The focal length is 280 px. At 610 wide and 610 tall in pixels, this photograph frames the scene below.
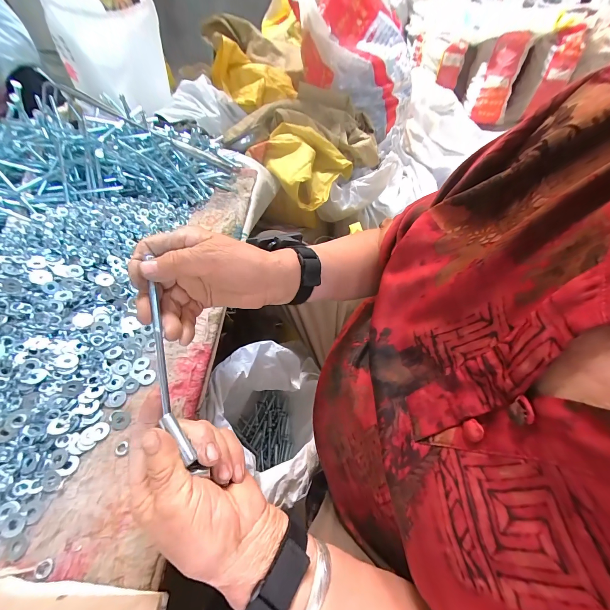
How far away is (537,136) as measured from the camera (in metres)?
0.201

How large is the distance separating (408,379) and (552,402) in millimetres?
93

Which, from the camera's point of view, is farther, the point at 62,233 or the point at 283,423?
the point at 283,423

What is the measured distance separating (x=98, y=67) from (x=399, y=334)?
125.8cm

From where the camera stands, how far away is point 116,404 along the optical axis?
321mm

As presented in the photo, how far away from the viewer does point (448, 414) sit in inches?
7.70

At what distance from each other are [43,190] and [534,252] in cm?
64.0

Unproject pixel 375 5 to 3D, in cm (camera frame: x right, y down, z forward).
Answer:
(26.1, -110.0, 103.1)

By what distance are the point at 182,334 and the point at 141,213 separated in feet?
1.026

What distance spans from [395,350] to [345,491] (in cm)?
17.6

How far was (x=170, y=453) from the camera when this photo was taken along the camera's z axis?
0.674 ft

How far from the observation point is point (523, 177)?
0.195 m

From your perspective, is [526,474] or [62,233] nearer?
[526,474]

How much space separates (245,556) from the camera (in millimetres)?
199

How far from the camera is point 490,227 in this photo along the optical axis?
0.709ft

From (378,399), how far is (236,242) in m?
0.185

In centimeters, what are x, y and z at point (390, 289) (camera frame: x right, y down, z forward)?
(7.5, -1.3, 24.3)

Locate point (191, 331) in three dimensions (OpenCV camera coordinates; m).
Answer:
(-0.102, 0.024, 0.251)

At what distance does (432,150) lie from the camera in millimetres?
987

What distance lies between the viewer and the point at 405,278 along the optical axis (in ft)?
0.795

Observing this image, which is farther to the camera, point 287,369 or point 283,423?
point 283,423

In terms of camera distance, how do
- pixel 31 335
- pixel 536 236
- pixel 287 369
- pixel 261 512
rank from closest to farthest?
pixel 536 236 < pixel 261 512 < pixel 31 335 < pixel 287 369

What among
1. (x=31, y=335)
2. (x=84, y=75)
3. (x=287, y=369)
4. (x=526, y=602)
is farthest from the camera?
(x=84, y=75)
